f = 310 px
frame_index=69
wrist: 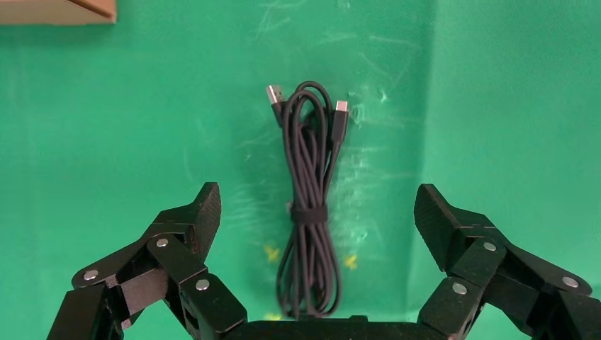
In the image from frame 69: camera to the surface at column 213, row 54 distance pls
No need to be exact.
approximately 0.23 meters
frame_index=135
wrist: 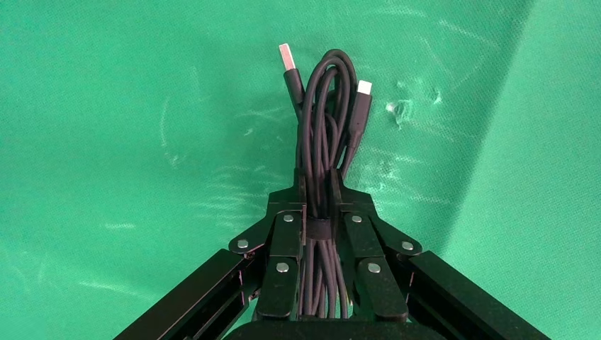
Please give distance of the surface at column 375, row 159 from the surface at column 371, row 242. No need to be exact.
approximately 0.08 meters
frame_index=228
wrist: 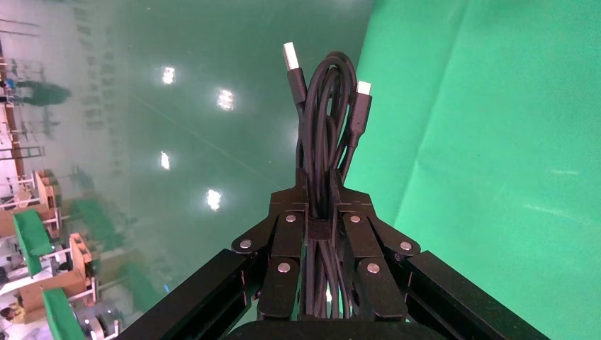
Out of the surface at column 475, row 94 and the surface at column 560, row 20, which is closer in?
the surface at column 560, row 20
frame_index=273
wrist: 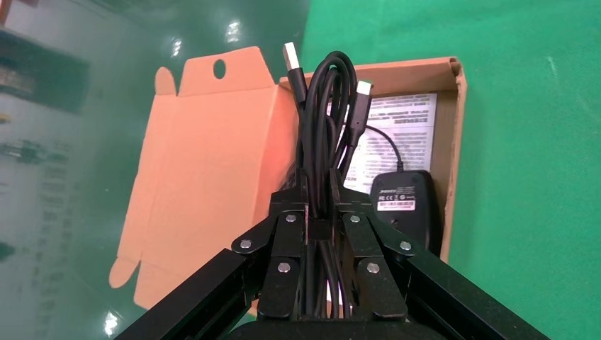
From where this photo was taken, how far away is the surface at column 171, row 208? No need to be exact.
approximately 0.40 meters
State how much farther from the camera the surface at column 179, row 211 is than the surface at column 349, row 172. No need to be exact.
approximately 0.08 meters
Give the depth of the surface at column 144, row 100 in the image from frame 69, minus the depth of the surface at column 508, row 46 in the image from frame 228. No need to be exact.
-0.06 meters
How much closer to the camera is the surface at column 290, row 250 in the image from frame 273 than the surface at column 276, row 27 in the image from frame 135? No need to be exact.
0.06 meters
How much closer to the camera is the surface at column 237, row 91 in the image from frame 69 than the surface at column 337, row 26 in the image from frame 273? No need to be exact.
0.12 meters
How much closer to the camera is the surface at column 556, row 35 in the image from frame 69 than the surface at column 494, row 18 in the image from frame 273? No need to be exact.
0.06 meters
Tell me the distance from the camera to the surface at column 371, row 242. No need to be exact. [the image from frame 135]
approximately 0.11 meters
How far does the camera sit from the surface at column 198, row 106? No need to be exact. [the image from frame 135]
approximately 0.18 meters
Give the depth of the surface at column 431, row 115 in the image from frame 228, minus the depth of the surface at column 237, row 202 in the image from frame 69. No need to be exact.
0.11 meters
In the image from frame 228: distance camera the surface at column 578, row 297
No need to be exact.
approximately 0.31 meters
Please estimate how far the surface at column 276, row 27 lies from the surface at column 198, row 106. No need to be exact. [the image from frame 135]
approximately 0.06 meters
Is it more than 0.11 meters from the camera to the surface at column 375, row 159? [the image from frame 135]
yes
